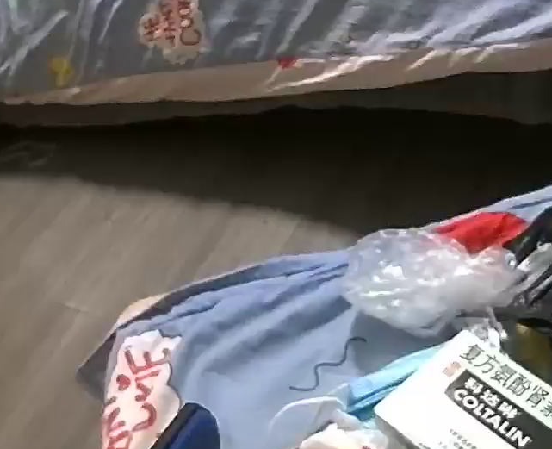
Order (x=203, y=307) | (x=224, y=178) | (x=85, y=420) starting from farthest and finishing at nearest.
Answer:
(x=224, y=178)
(x=85, y=420)
(x=203, y=307)

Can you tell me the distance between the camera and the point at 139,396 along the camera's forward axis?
364 millimetres

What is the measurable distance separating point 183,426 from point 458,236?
32.7 centimetres

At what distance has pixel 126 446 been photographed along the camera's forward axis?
0.324 m

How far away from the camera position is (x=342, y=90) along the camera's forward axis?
0.748 metres

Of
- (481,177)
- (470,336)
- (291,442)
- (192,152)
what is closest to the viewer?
(470,336)

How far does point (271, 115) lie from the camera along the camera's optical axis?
1.118 m

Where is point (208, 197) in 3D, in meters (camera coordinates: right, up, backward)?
(-0.124, 0.049, -0.965)

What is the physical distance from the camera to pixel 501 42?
0.528 m

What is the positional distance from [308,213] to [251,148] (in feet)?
0.829

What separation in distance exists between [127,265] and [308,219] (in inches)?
12.72

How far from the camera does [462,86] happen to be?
660 mm

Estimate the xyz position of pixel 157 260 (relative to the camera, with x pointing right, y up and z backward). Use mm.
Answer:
(-202, -57, -876)

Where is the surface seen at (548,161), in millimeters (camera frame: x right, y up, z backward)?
(447, 111, -796)

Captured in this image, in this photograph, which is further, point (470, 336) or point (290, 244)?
point (290, 244)

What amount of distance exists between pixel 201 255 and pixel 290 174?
220 millimetres

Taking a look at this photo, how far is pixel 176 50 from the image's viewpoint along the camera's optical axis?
863mm

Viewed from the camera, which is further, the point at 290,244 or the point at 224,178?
the point at 224,178

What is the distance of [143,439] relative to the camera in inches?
12.83

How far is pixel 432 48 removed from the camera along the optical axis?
59.7cm

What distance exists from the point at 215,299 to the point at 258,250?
1.359 feet

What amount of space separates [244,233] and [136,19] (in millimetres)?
434

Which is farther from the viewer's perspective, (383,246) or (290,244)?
(290,244)
